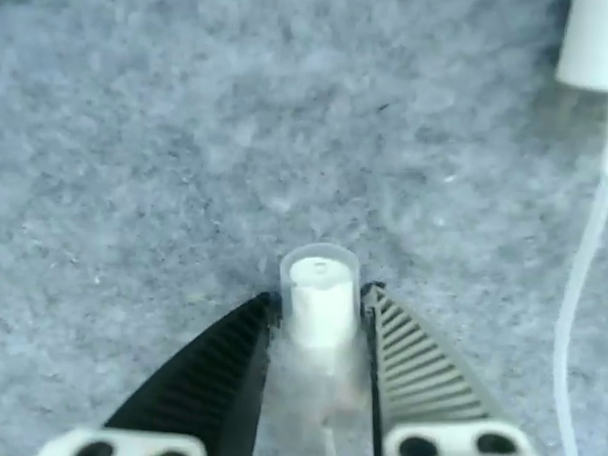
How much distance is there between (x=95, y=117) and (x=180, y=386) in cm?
6.2

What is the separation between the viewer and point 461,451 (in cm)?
7.3

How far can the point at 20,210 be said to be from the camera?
119 mm

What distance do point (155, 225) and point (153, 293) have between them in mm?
24

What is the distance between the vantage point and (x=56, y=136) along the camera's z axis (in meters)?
0.108

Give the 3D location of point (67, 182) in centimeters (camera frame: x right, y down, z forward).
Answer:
(-5.8, -1.1, 11.4)

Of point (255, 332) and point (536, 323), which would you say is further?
point (536, 323)

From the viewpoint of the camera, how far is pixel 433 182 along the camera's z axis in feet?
0.369

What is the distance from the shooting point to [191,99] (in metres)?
0.103

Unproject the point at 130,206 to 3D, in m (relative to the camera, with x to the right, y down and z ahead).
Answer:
(-0.044, -0.006, 0.118)

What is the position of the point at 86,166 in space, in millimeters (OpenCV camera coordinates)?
(-52, -15, 112)

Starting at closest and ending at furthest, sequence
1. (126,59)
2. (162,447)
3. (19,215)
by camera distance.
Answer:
(162,447) → (126,59) → (19,215)

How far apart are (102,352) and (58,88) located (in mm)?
83

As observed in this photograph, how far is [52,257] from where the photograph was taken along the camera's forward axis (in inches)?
4.98

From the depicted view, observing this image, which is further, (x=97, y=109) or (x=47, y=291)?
(x=47, y=291)

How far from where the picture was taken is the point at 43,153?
110 mm

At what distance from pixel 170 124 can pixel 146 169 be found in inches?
0.54

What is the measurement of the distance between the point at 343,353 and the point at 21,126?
94 millimetres

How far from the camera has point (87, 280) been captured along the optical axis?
131mm

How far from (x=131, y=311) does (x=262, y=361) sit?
0.155 ft

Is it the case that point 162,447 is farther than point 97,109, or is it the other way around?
point 97,109

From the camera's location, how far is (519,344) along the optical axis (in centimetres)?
14.1

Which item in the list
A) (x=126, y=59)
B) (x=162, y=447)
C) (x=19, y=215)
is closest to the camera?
(x=162, y=447)
